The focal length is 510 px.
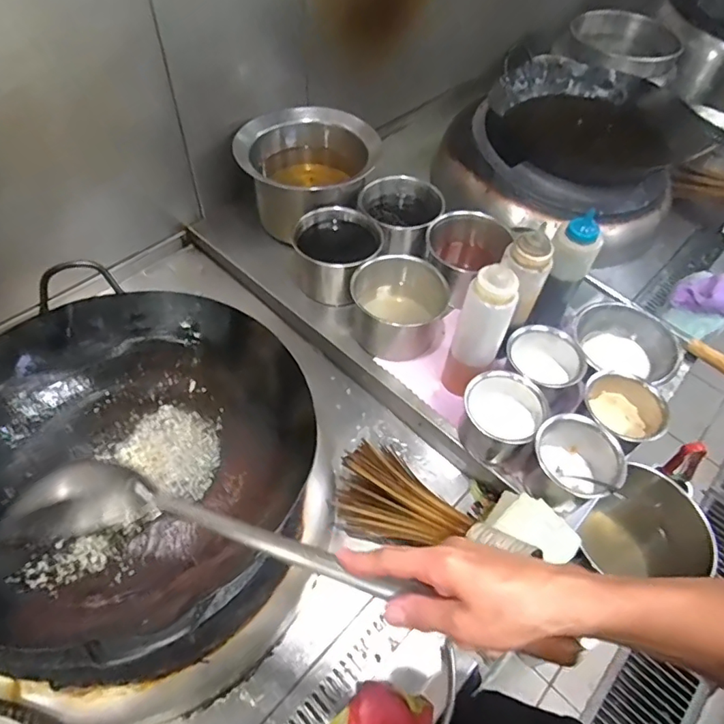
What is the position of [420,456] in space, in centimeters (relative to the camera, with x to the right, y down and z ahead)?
(9.6, 15.4, 83.3)

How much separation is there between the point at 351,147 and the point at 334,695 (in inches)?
36.44

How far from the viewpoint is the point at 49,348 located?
2.216 ft

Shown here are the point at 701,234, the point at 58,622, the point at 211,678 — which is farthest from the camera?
the point at 701,234

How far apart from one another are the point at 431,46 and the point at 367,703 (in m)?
1.60

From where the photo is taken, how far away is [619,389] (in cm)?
78.7

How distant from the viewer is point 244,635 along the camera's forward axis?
658mm

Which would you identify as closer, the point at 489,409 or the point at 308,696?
the point at 308,696

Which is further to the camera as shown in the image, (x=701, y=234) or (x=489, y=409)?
(x=701, y=234)

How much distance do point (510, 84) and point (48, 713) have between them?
4.471 ft

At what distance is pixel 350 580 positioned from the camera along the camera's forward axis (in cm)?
42.8

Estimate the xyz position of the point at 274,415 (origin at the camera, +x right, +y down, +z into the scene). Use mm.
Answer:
(-113, 69, 660)

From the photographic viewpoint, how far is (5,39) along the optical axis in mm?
747

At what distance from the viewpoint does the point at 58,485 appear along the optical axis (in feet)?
1.55

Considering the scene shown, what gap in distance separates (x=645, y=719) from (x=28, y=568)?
4.570 feet

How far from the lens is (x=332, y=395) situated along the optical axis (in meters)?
0.90

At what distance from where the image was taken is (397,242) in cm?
99.3

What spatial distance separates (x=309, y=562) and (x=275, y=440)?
21.9cm

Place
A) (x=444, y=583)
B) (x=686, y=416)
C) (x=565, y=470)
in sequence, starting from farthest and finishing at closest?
(x=686, y=416) → (x=565, y=470) → (x=444, y=583)

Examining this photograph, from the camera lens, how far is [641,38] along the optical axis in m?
1.48

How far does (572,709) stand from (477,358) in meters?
1.02

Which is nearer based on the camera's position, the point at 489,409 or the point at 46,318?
the point at 46,318

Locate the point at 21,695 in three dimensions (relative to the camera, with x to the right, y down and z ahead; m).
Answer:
(-0.357, 0.349, 0.536)
